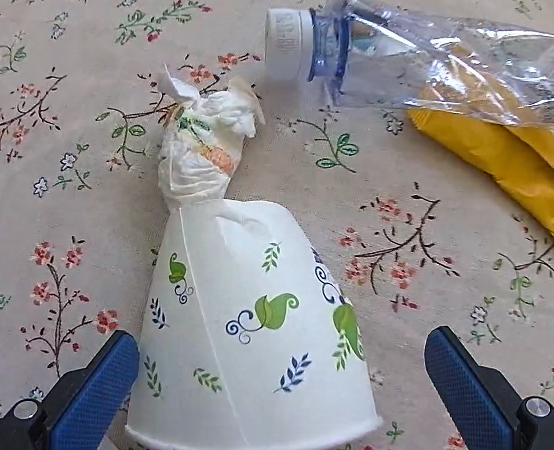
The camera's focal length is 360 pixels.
What is the depth value of pixel (156,297)? A rough figure will do.
110 mm
What is the depth value of pixel (55,397)? A rough figure will do.
69 mm
What is the depth value of pixel (331,59)? A rough figure will do.
131 mm
What is the depth value of pixel (36,189)? A rough figure will do.
141 mm
What is the depth value of pixel (404,75)? A rough figure will do.
136 mm
What is the depth value of pixel (419,321)? A rough figure will do.
139 mm
